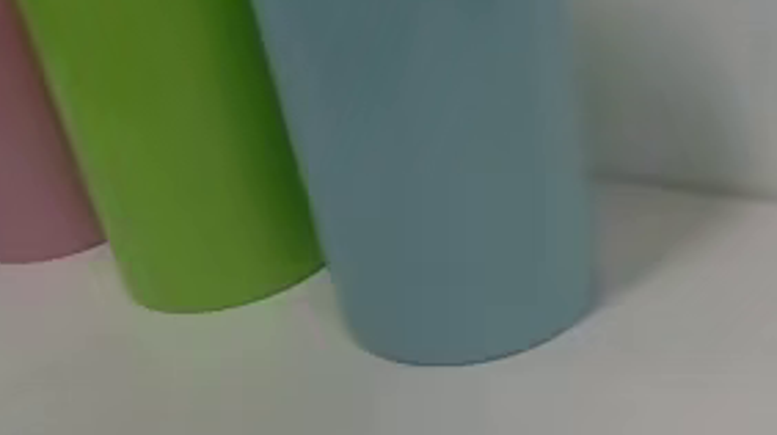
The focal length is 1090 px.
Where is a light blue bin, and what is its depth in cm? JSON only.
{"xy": [425, 78], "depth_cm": 46.6}
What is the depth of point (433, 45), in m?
0.458
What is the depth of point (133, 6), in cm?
55.6
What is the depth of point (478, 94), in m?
0.472
